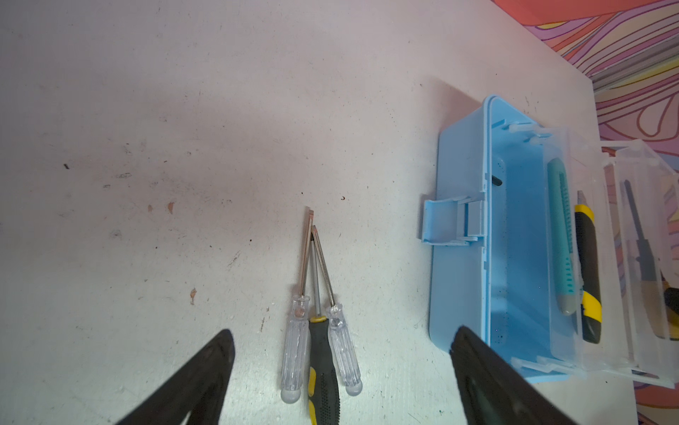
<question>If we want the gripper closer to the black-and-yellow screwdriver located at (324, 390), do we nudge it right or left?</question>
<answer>left</answer>
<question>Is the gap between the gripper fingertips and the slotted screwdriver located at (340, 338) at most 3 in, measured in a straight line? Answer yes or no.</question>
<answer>no</answer>
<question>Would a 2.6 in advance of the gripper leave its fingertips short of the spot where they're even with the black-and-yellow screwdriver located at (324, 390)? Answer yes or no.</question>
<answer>no</answer>
